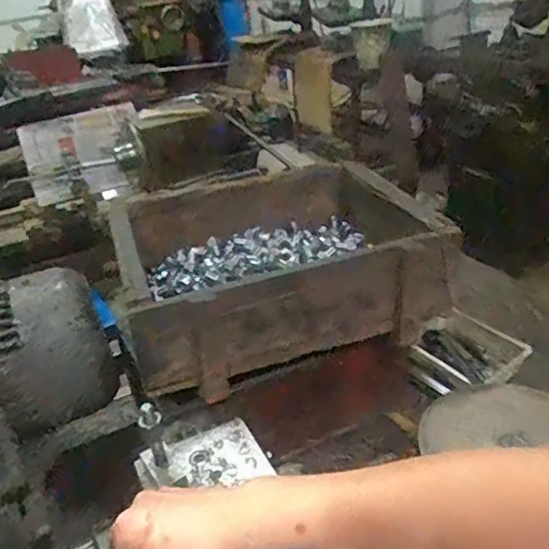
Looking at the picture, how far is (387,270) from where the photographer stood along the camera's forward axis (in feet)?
2.241

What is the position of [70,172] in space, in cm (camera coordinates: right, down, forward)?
(-46.4, -23.2, 131.1)

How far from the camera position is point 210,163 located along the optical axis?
134.7 cm

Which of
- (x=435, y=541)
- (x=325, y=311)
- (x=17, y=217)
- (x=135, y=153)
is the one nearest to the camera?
(x=435, y=541)

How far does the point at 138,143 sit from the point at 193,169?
0.136m

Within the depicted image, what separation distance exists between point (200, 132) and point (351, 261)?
752 millimetres

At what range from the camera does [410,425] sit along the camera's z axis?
850mm

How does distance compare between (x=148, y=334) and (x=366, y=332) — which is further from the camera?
(x=366, y=332)

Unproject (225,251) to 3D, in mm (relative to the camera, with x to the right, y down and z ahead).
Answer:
(-72, -34, 851)

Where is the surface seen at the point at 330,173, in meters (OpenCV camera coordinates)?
(0.090, -0.161, 0.923)

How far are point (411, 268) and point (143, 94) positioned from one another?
92.31 inches

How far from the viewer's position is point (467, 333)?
991 millimetres

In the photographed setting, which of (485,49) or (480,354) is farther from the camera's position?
(480,354)

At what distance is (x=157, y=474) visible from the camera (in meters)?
0.524

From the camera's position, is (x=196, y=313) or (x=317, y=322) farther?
(x=317, y=322)

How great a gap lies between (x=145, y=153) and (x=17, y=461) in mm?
873

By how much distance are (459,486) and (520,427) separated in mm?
343

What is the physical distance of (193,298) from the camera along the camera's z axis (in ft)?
2.023

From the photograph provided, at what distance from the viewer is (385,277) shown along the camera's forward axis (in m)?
0.688

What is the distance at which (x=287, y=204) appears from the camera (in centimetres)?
94.2

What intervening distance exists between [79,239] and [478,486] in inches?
41.10

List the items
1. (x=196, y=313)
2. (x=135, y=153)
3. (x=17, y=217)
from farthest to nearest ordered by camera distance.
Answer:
(x=135, y=153)
(x=17, y=217)
(x=196, y=313)

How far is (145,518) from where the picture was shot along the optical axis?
38.3 cm
